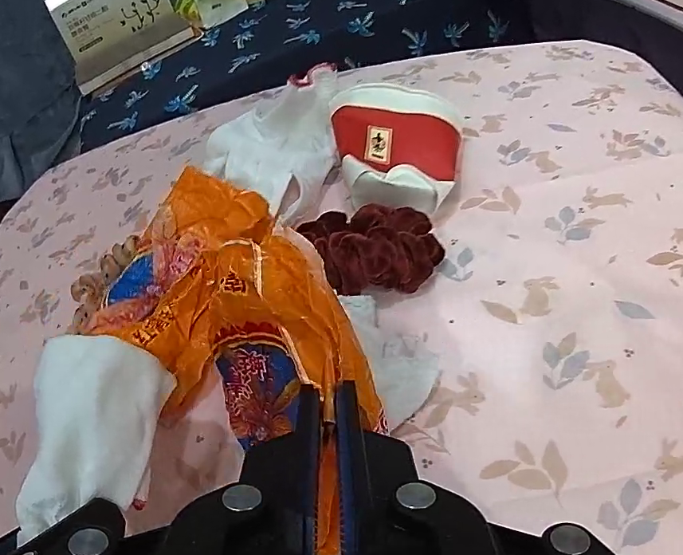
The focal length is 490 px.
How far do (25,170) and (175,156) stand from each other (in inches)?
24.55

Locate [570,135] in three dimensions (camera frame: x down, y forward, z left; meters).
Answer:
(-0.095, 0.298, -0.154)

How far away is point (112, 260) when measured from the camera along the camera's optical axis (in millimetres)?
306

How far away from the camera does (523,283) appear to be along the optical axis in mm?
233

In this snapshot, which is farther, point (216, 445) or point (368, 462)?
point (216, 445)

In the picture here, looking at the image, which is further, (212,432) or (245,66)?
(245,66)

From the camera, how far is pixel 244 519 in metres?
0.07

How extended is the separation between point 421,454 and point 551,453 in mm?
54

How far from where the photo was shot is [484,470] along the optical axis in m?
0.18

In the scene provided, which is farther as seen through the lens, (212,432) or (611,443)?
(212,432)

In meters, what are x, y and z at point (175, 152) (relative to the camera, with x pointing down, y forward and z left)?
(-0.113, 0.418, 0.149)

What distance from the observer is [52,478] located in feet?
0.45

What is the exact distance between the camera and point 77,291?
29.7cm

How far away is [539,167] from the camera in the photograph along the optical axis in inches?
11.24

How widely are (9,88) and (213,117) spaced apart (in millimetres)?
592

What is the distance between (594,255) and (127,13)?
874mm

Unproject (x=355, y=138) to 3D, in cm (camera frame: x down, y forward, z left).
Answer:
(-8.1, 28.2, -0.9)

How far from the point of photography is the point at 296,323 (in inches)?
5.84

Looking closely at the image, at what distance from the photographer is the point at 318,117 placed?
31.8cm

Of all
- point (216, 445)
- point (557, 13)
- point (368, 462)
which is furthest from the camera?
point (557, 13)

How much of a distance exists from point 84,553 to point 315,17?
74.6 cm

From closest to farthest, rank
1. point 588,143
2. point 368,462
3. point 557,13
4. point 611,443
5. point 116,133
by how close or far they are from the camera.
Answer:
1. point 368,462
2. point 611,443
3. point 588,143
4. point 116,133
5. point 557,13

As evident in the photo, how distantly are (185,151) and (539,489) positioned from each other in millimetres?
376
